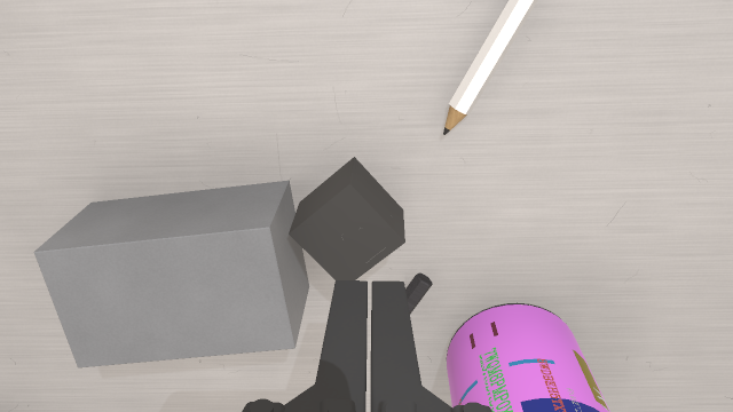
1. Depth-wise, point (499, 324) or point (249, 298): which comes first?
point (249, 298)
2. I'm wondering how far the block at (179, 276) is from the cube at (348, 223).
5.7cm
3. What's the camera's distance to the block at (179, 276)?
19.7cm
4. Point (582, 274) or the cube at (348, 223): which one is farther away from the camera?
point (582, 274)
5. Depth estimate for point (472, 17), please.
20.3cm
